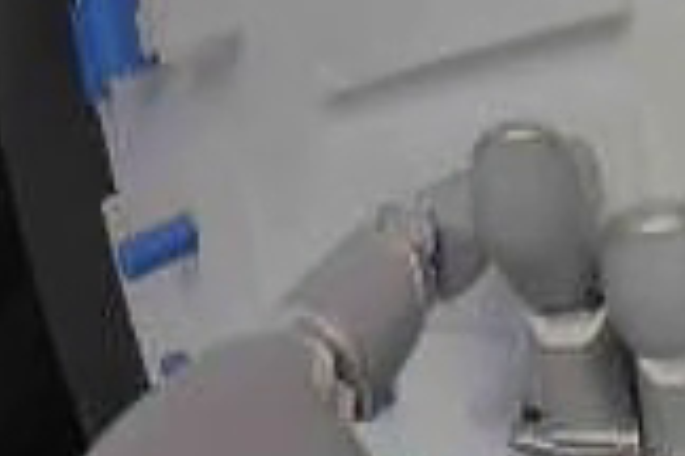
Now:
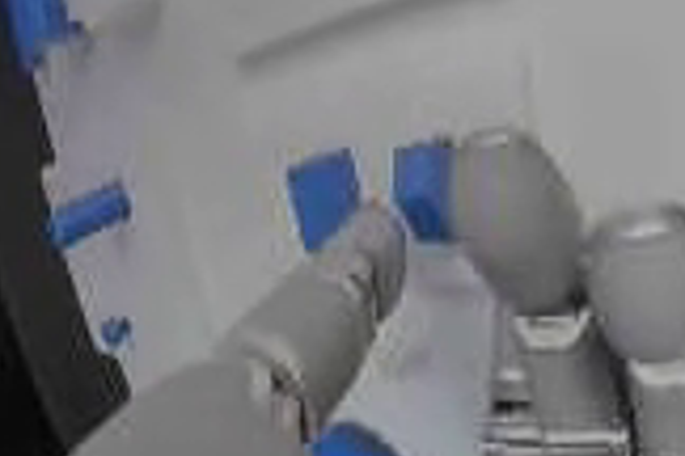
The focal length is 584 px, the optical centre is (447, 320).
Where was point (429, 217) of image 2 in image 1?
hidden
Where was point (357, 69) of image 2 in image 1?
[455, 114]
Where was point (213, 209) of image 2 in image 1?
[291, 249]
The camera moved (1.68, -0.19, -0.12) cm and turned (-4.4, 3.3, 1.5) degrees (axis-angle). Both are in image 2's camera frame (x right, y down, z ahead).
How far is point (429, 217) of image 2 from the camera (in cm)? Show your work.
Same point in image 1: hidden, so can't triangulate
Depth ~ 13.8 cm
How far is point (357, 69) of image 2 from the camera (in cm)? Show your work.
Same point in image 1: (455, 114)
Lens distortion: too large to triangulate
Depth ~ 15.6 cm
